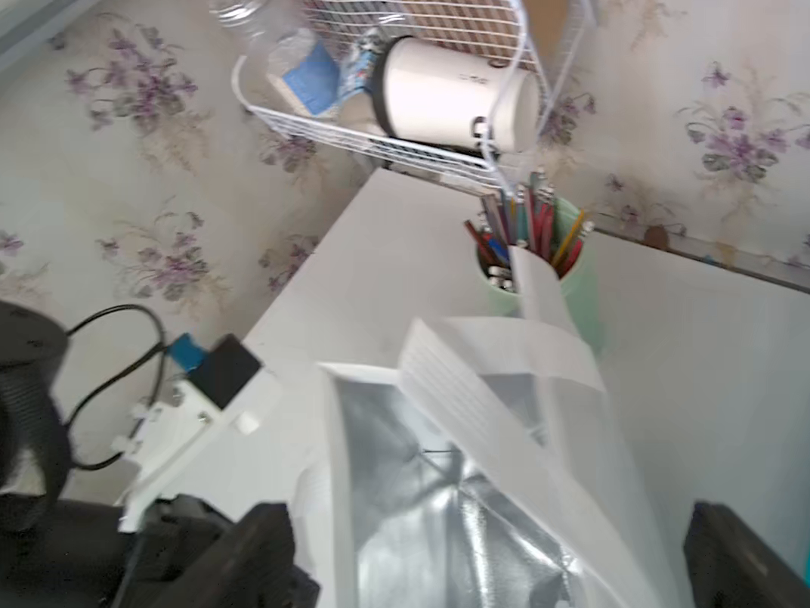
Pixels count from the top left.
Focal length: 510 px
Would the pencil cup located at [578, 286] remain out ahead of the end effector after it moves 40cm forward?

no

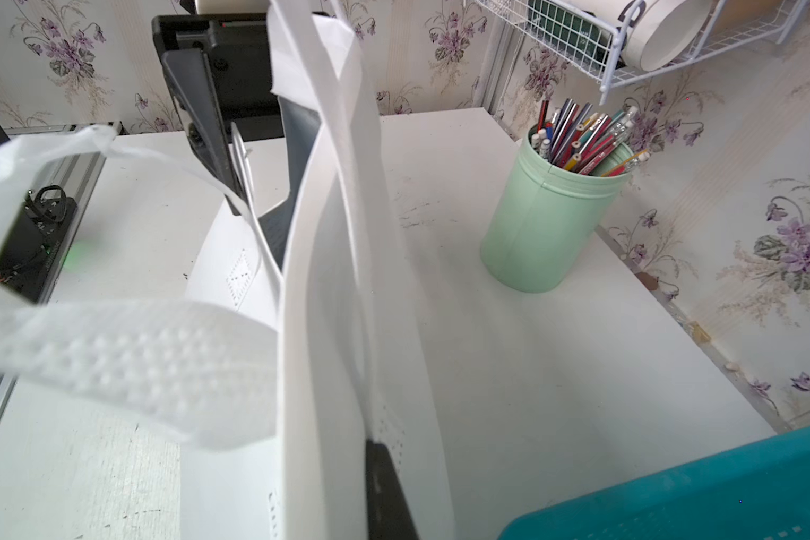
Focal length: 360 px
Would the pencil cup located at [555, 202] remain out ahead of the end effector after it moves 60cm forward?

no

